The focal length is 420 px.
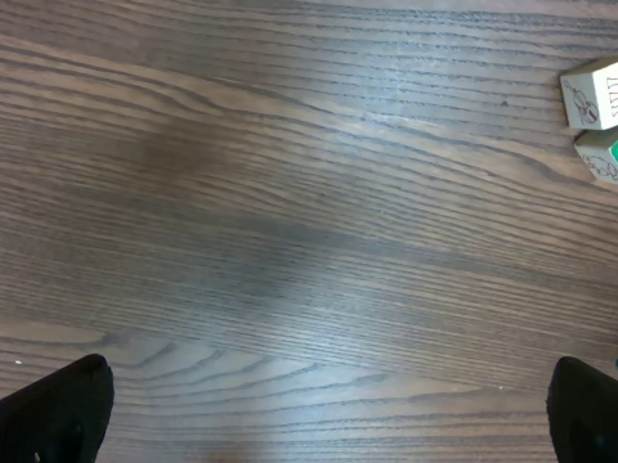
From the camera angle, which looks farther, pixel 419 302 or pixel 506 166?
pixel 419 302

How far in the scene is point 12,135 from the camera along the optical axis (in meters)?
0.230

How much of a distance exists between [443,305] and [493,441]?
0.123m

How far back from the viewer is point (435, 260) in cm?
25.7

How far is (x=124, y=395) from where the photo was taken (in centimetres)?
27.9

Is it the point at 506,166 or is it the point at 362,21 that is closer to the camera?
the point at 362,21

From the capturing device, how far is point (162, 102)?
0.227m

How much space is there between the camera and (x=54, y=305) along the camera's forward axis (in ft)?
0.849

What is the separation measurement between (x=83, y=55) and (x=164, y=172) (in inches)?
2.78

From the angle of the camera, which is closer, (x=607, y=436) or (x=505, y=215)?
(x=607, y=436)

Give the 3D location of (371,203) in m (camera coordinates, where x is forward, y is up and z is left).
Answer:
(0.246, 0.016, -0.037)

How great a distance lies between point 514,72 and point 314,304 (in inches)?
6.98

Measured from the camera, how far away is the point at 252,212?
0.246 m

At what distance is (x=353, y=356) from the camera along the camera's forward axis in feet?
0.904

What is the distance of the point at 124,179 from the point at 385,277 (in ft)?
0.537

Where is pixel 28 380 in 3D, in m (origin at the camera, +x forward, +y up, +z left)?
(0.273, -0.096, 0.180)

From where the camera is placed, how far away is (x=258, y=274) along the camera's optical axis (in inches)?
10.11

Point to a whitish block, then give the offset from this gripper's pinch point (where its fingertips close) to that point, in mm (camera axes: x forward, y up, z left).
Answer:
(608, 94), offset (107, 103, -147)
